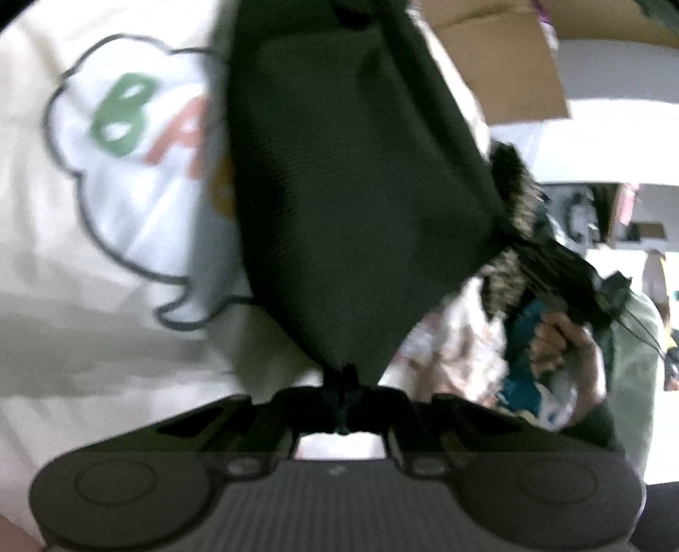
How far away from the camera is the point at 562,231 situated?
2.757ft

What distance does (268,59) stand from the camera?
0.454 feet

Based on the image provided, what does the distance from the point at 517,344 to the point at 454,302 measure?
393 mm

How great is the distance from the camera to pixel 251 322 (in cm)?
18.1

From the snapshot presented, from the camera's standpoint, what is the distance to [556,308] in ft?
0.971

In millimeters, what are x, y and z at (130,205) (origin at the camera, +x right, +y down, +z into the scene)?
(-99, -42, 121)

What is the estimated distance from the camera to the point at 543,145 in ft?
1.825

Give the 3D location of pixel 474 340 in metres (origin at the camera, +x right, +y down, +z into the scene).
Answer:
(0.209, 0.073, 0.449)

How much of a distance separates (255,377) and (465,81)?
2.002 ft

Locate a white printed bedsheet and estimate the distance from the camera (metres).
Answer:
(85,254), 0.107 metres

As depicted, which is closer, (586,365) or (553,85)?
(586,365)

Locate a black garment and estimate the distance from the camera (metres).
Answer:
(352, 203), 0.174 metres

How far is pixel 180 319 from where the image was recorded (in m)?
0.146

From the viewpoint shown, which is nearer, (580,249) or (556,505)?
(556,505)

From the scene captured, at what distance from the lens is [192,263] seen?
15.0 cm

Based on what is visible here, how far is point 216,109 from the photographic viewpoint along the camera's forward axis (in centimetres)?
15.2

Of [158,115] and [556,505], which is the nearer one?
[556,505]

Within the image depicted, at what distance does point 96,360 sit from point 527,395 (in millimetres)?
750

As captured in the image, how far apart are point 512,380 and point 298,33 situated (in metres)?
0.737
